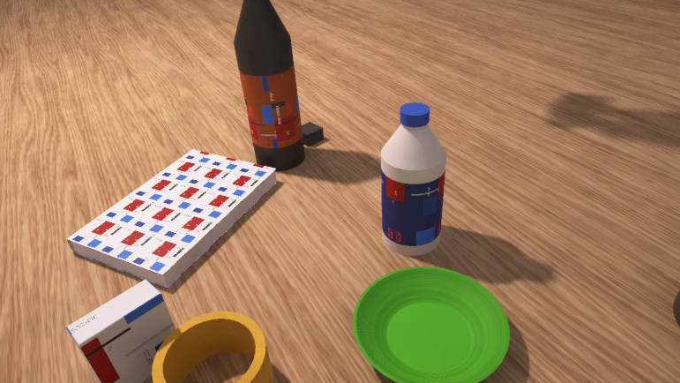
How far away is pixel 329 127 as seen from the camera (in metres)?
0.818

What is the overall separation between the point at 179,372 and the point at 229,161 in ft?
1.140

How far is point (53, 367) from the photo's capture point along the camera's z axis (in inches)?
17.90

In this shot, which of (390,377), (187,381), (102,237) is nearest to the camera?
(390,377)

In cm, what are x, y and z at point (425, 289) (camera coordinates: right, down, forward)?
(8.8, 10.1, 48.9)

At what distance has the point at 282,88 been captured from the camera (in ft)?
2.114

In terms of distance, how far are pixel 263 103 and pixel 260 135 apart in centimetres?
5.2

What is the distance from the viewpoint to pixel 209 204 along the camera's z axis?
0.618m

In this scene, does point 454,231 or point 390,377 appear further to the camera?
point 454,231

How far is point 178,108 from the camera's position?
3.023ft

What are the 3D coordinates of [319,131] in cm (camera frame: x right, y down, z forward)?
(-3.3, -9.7, 77.1)

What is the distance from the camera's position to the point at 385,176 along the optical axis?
50.5cm

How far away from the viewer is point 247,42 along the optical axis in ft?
1.990

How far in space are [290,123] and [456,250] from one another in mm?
294

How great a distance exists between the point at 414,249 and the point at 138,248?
321mm

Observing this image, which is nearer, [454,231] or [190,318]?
[190,318]

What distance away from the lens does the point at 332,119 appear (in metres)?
0.842
